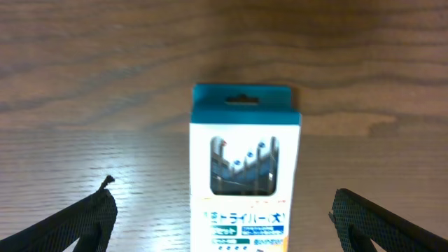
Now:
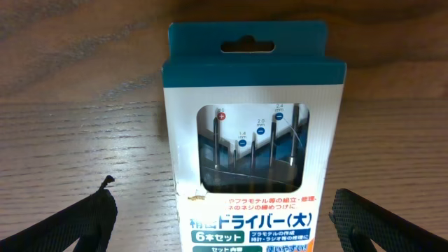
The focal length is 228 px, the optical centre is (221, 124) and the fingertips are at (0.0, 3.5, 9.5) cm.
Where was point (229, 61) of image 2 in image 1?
[231, 109]
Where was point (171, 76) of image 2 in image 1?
[196, 117]
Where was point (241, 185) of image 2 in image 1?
[236, 191]
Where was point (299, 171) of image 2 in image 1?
[275, 182]
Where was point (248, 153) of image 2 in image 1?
[241, 169]
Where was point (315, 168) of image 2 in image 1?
[285, 180]
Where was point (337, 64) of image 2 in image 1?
[295, 113]
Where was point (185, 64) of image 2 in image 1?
[205, 110]
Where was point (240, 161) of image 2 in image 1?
[236, 174]
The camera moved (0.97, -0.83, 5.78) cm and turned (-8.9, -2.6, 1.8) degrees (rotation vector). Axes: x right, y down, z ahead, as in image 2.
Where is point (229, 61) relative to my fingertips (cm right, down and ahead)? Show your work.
In image 1: (231, 109)
Lens distortion: small
Corrected for the turn = (231, 109) rotated by (8.9, 2.6, -1.8) degrees = (241, 72)
Parallax in x = 241 - 229 = 12 px
Pixels from centre = 241 - 221 = 20 px
Depth = (focal length * move right - pixels from centre * move ahead) / parallax = (228 * 0.97 - 20 * 5.78) / 12 = (221.16 - 115.6) / 12 = 105.56 / 12 = 8.8 cm
Right of the camera = (x - centre x) * depth / focal length = (229 - 221) * 8.8 / 228 = 0.3 cm
Down from the camera = (y - centre y) * depth / focal length = (61 - 124) * 8.8 / 228 = -2.4 cm
Offset = (right, down, depth) - fingertips = (0.3, -2.4, 8.8) - (0.0, 3.5, 9.5) = (0.3, -5.9, -0.7) cm
Is that point where the fingertips would close? no
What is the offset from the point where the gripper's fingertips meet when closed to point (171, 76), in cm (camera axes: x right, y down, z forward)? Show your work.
In image 1: (196, 117)
Lens distortion: small
Corrected for the turn = (196, 117) rotated by (8.9, 2.6, -1.8) degrees = (205, 82)
Parallax in x = 205 - 171 = 34 px
Pixels from centre = 205 - 221 = -16 px
Depth = (focal length * move right - pixels from centre * move ahead) / parallax = (228 * 0.97 - (-16) * 5.78) / 34 = (221.16 - (-92.48)) / 34 = 313.64 / 34 = 9.2 cm
Right of the camera = (x - centre x) * depth / focal length = (171 - 221) * 9.2 / 228 = -2.0 cm
Down from the camera = (y - centre y) * depth / focal length = (76 - 124) * 9.2 / 228 = -1.9 cm
Offset = (right, down, depth) - fingertips = (-2.0, -1.9, 9.2) - (0.0, 3.5, 9.5) = (-2.0, -5.4, -0.3) cm
Is that point where the fingertips would close? no
